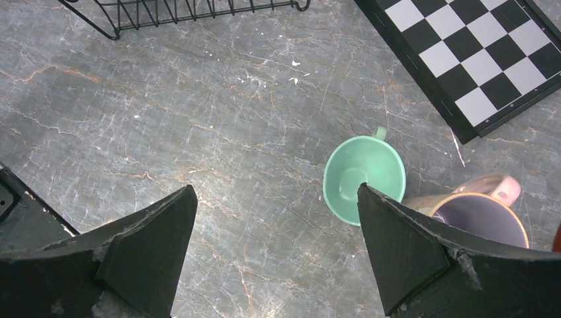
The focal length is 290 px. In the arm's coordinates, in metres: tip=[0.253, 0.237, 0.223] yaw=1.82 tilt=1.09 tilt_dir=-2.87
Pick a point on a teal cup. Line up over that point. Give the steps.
Teal cup: at (365, 160)
Where the gripper would land: (284, 206)
Offset right in the image ≈ 0.097 m
Offset up in the image ≈ 0.054 m
Image right, in the arm's axes = (cos(yaw), sin(yaw)) = (cos(1.82), sin(1.82)) = (-0.247, 0.969)
Image up, in the arm's axes = (-sin(yaw), cos(yaw)) = (-0.969, -0.247)
Move = offset right × image right + offset up × image up = 0.097 × (-0.247, 0.969) + 0.054 × (-0.969, -0.247) = (-0.076, 0.081) m
Target = tip + move = (0.253, 0.237) + (-0.076, 0.081) = (0.177, 0.318) m
Distance to move = √((-0.076)² + 0.081²) = 0.111 m
Lined up already (within 0.02 m)? 0.111 ≥ 0.02, so no
